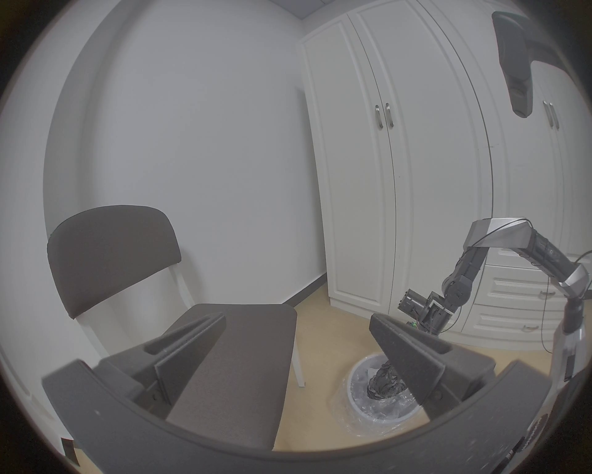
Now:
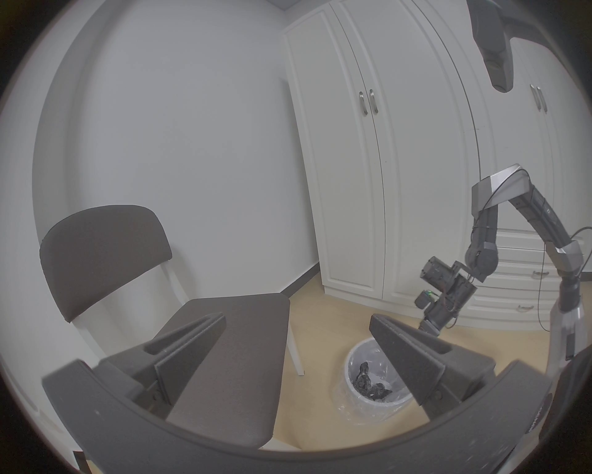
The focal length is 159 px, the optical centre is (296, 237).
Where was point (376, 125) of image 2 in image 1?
[391, 140]
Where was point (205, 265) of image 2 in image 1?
[213, 270]
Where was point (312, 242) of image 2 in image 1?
[320, 252]
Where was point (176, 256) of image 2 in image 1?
[185, 260]
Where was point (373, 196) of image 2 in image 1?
[385, 211]
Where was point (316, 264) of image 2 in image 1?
[323, 275]
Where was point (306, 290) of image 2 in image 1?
[311, 300]
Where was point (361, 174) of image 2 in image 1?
[373, 188]
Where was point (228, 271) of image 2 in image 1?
[235, 277]
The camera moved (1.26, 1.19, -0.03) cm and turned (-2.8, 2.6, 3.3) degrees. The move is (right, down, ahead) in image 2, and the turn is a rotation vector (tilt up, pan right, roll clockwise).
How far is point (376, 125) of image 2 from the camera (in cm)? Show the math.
Same point in image 1: (391, 140)
Lens distortion: too large to triangulate
Depth ≈ 53.1 cm
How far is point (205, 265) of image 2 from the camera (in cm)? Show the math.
Same point in image 1: (213, 270)
Lens distortion: too large to triangulate
Depth ≈ 66.6 cm
